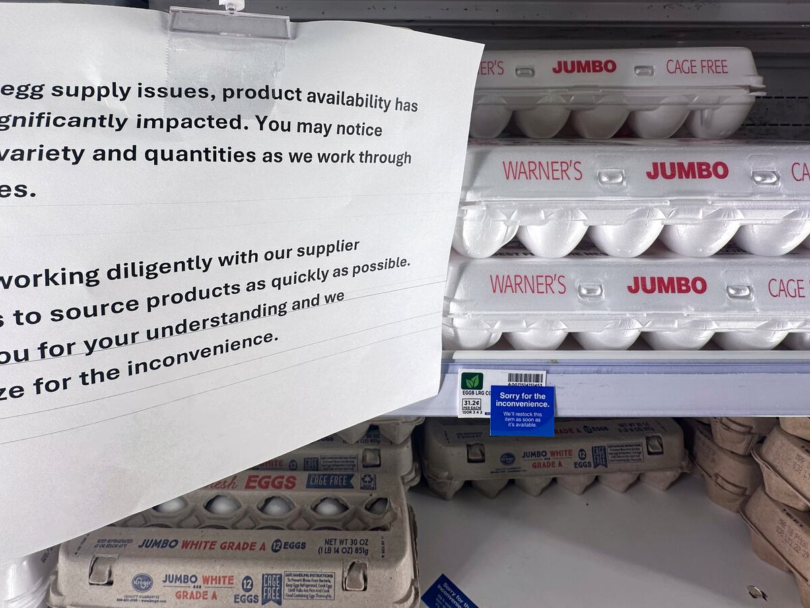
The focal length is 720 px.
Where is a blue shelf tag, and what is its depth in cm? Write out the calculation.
Pixel: (522, 411)
Opposite edges: (491, 413), (555, 408)
Size in pixels = √((555 - 491)² + (413 - 408)²) = 64 px
Actual size ≈ 4.5 cm
Distance from the camera = focal length × actual size / size in pixels = 720 × 4.5 / 64 = 50.6 cm
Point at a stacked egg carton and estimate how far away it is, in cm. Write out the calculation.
Pixel: (553, 455)
Opposite edges: (422, 460), (685, 453)
Size in pixels = √((685 - 422)² + (460 - 453)²) = 263 px
Actual size ≈ 30.2 cm
Distance from the camera = focal length × actual size / size in pixels = 720 × 30.2 / 263 = 82.7 cm
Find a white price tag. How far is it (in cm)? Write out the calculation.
Pixel: (485, 384)
Opposite edges: (456, 399), (547, 371)
Size in pixels = √((547 - 456)² + (399 - 371)²) = 95 px
Actual size ≈ 6.8 cm
Distance from the camera = focal length × actual size / size in pixels = 720 × 6.8 / 95 = 51.5 cm
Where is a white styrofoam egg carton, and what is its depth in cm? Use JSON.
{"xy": [657, 302], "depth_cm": 51.5}
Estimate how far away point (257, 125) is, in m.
0.386
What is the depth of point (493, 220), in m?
0.505
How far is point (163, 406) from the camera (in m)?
0.401
